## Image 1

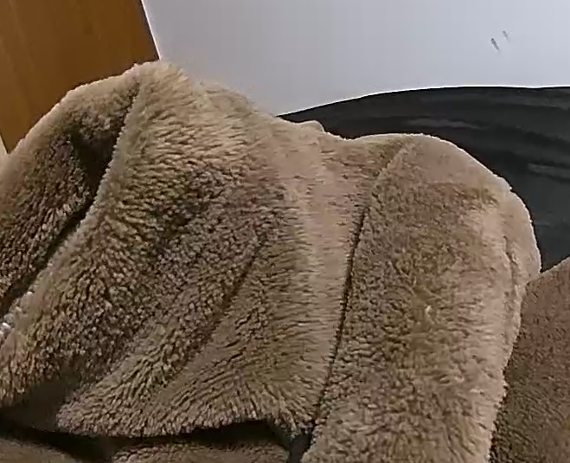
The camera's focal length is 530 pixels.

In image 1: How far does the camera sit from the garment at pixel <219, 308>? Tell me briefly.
4.6 inches or so.

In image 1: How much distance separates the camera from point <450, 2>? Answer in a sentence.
It's about 59.7 inches away.

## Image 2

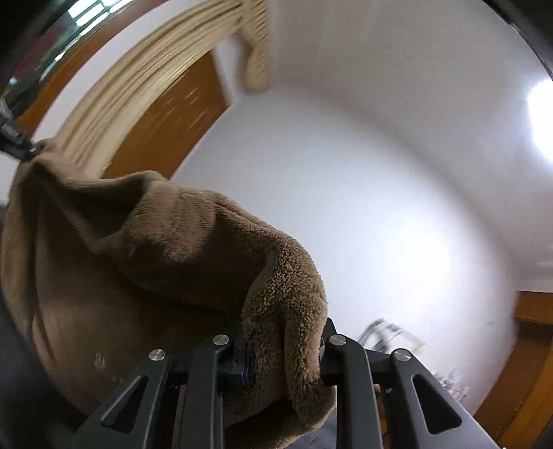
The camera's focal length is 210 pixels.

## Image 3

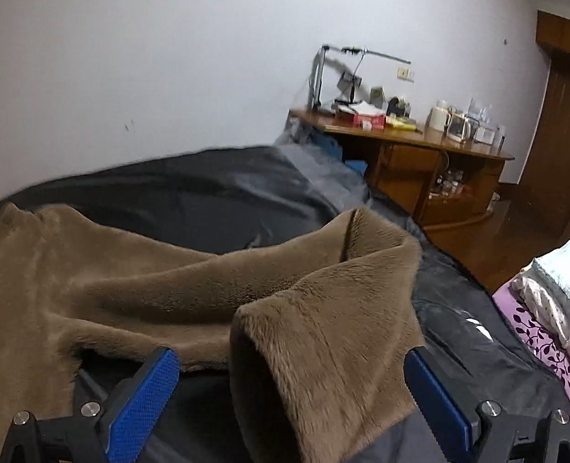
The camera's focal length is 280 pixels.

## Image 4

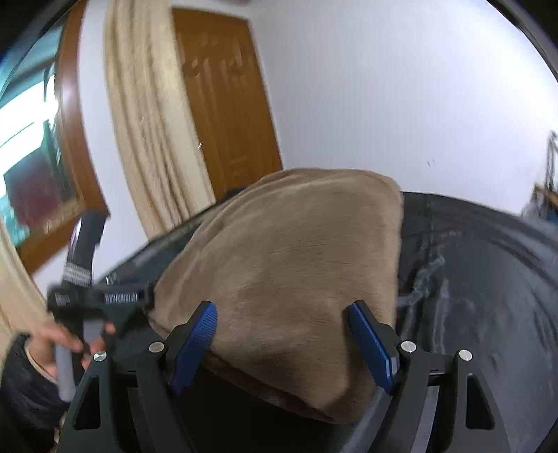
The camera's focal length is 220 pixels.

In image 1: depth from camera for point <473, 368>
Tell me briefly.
About 3.6 inches from the camera.

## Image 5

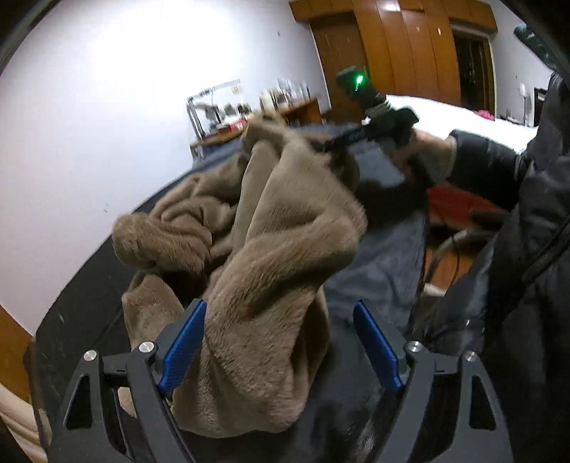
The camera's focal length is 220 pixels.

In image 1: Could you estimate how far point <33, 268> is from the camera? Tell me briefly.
Close to 4.5 inches.

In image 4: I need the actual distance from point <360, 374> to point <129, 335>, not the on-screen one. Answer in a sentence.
I'd say 12.1 inches.

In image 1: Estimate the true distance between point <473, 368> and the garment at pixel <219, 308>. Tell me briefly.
Looks like 2.2 inches.

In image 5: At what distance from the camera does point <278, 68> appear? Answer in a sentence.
I'd estimate 88.3 inches.

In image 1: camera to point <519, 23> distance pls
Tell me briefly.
About 57.2 inches from the camera.

